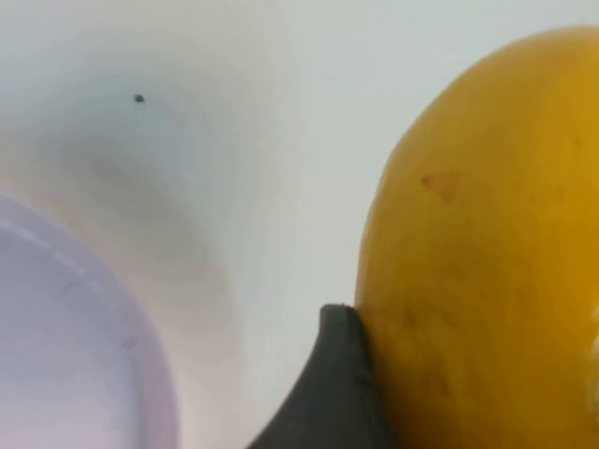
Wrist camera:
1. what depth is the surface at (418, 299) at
8.4 cm
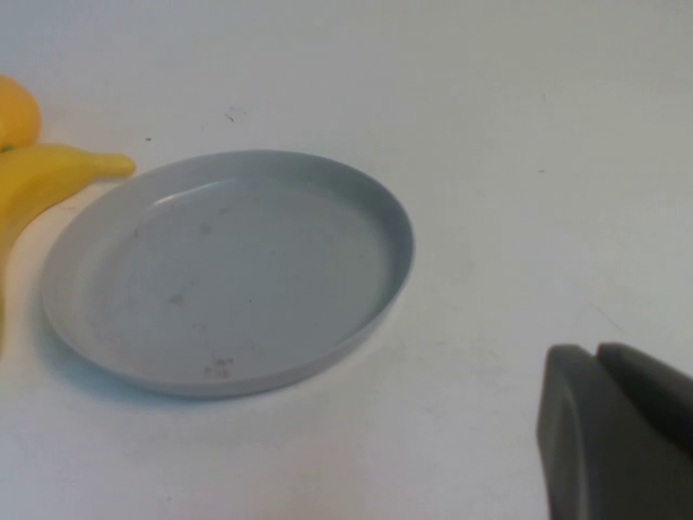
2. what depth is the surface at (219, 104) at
47.8 cm
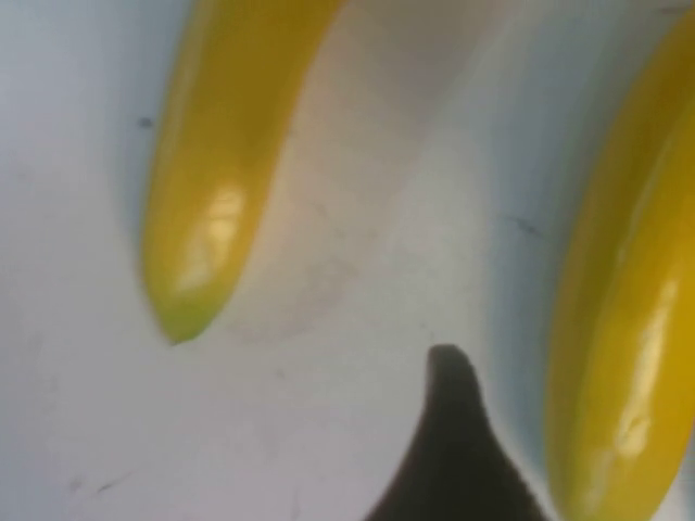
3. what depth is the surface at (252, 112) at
17.1 cm
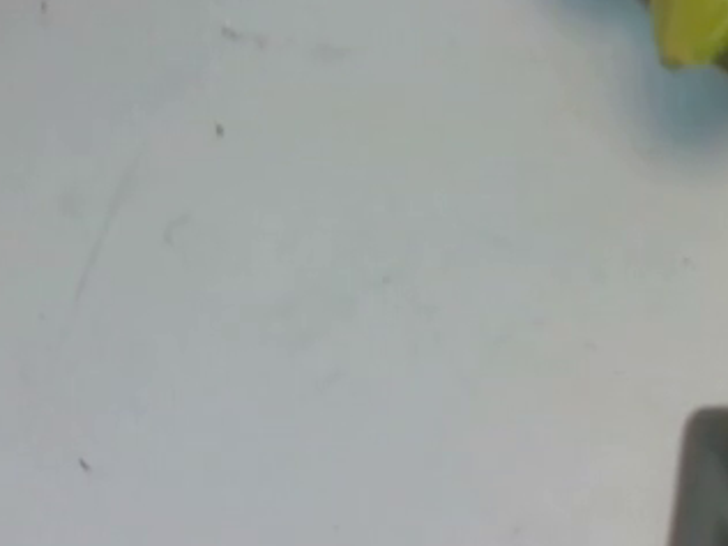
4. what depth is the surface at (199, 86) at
34.0 cm
